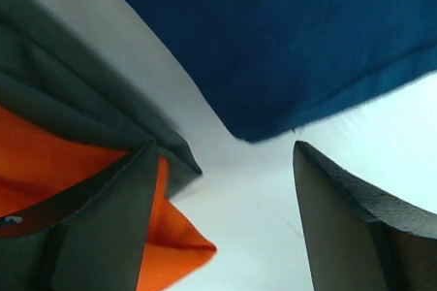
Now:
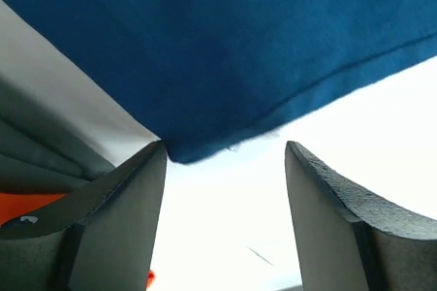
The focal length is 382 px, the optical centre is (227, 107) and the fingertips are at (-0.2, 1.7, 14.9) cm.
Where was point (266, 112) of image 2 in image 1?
[331, 94]
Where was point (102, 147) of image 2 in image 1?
[176, 124]
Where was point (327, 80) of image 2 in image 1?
[395, 62]
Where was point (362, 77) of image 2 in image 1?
[433, 60]
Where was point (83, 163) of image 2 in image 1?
[158, 135]
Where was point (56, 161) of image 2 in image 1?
[135, 130]
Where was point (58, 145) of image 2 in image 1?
[138, 118]
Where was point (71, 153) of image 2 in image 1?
[148, 126]
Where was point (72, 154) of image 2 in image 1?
[149, 127]
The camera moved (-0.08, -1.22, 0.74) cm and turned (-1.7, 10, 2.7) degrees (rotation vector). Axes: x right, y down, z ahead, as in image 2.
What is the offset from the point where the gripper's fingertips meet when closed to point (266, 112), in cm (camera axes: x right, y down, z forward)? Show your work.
Match in image 1: (331, 94)
Lens distortion: small
Corrected for the turn = (331, 94) rotated by (1.7, -10, -2.7) degrees = (261, 80)
Parallax in y = 80 - 112 = -32 px
Pixels from centre = 80 - 107 = -27 px
Depth = (focal length * move down - pixels from centre * move ahead) / parallax = (382 * (-1.22) - (-27) * 0.74) / (-32) = (-466.04 - (-19.98)) / (-32) = -446.06 / (-32) = 13.9 cm
Right of the camera = (x - centre x) * depth / focal length = (266 - 227) * 13.9 / 382 = 1.4 cm
Down from the camera = (y - centre y) * depth / focal length = (112 - 107) * 13.9 / 382 = 0.2 cm
Offset = (right, down, depth) - fingertips = (1.4, 0.2, 13.9) - (-0.2, 1.7, 14.9) = (1.6, -1.5, -1.0) cm
Would closing now pinch that exact spot? maybe
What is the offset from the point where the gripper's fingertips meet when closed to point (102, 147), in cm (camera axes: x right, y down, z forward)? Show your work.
Match in image 1: (176, 124)
Lens distortion: small
Corrected for the turn = (176, 124) rotated by (1.7, -10, -2.7) degrees = (107, 117)
Parallax in y = 117 - 147 = -30 px
Pixels from centre = 117 - 107 = 10 px
Depth = (focal length * move down - pixels from centre * move ahead) / parallax = (382 * (-1.22) - 10 * 0.74) / (-30) = (-466.04 - 7.4) / (-30) = -473.44 / (-30) = 15.8 cm
Right of the camera = (x - centre x) * depth / focal length = (102 - 227) * 15.8 / 382 = -5.2 cm
Down from the camera = (y - centre y) * depth / focal length = (147 - 107) * 15.8 / 382 = 1.7 cm
Offset = (right, down, depth) - fingertips = (-5.2, 1.7, 15.8) - (-0.2, 1.7, 14.9) = (-5.0, 0.0, 0.9) cm
Would closing now pinch that exact spot? no
